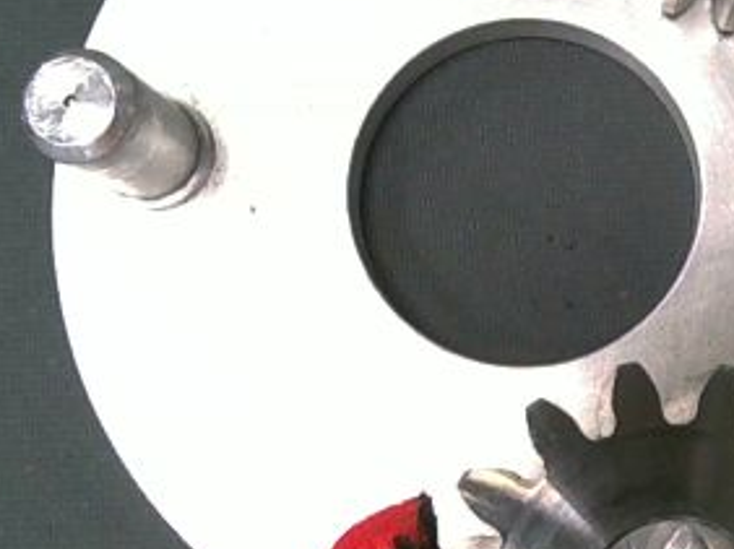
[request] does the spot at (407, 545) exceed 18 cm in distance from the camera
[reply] No
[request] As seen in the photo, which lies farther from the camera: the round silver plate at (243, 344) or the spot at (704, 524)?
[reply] round silver plate at (243, 344)
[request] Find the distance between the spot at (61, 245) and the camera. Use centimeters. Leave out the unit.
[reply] 14.8
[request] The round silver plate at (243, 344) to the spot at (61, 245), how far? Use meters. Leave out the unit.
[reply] 0.029
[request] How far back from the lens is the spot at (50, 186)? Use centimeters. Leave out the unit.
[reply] 15.8
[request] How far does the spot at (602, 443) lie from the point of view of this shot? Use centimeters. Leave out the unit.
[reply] 8.3
